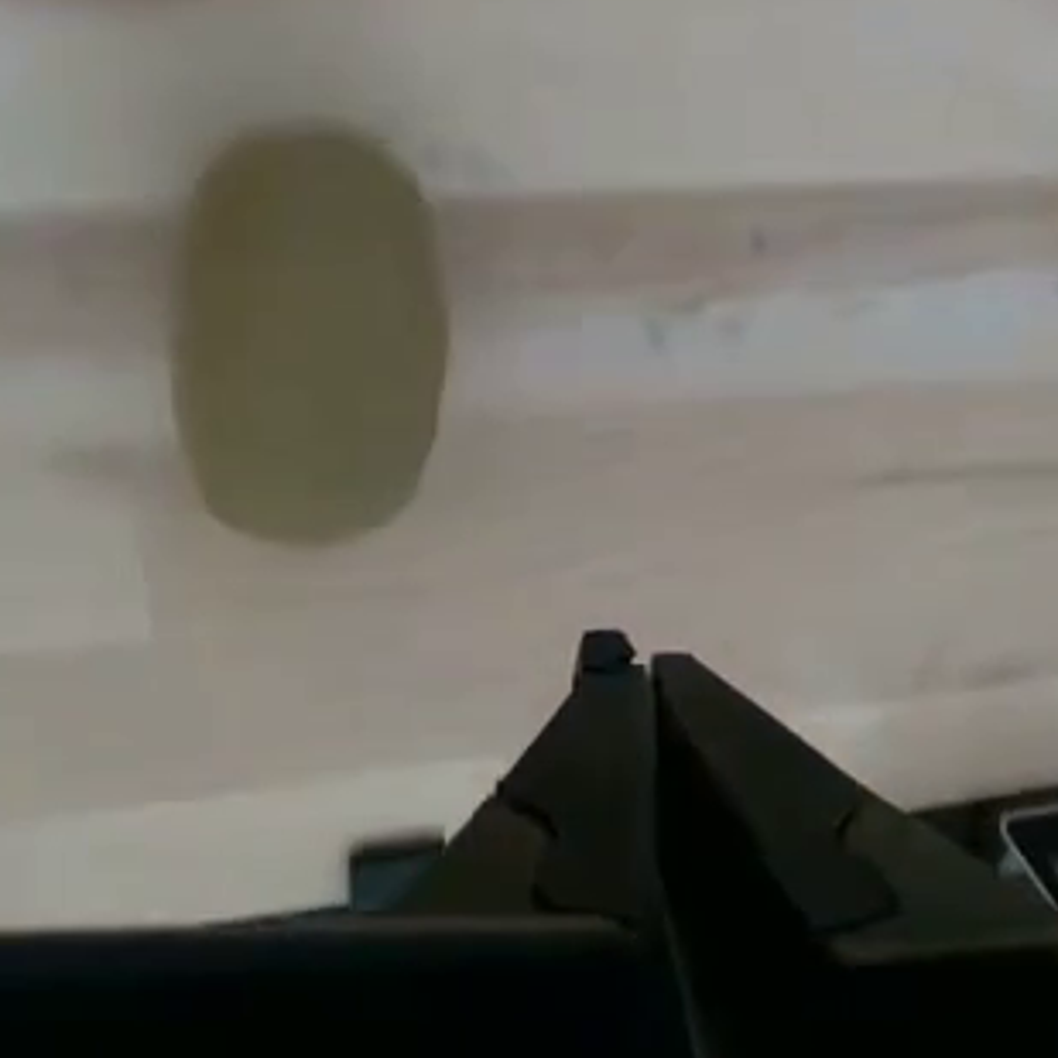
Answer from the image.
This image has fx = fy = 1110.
Give me the width of the olive-brown oval toy fruit at (309, 285), please. (in inches)

2.1 inches

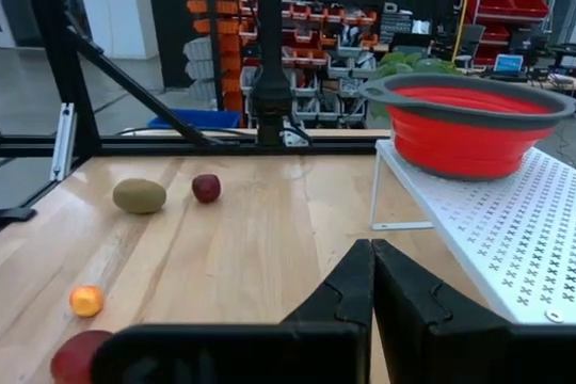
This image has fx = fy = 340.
Give me the width of the olive-brown fruit at (138, 192), please. (in inches)

2.0 inches

